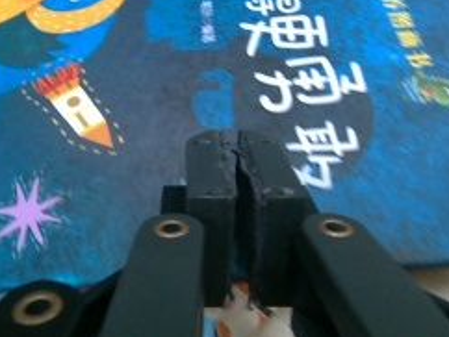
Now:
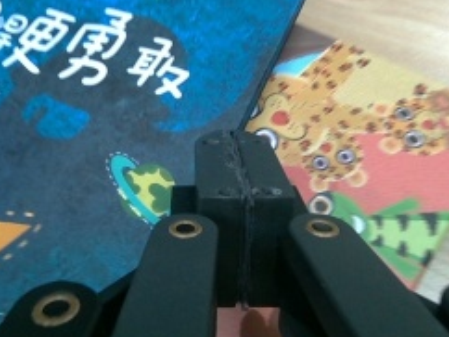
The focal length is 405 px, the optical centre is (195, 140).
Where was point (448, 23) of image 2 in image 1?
out of view
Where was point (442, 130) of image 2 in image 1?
out of view
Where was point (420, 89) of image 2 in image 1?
out of view
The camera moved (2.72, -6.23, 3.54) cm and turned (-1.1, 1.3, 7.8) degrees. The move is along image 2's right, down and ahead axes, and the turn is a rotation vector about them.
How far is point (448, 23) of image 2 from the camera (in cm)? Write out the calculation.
Match in image 1: out of view, so can't triangulate
Depth ≈ 16.1 cm
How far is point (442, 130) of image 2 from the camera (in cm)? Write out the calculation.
Match in image 1: out of view, so can't triangulate
Depth ≈ 11.7 cm
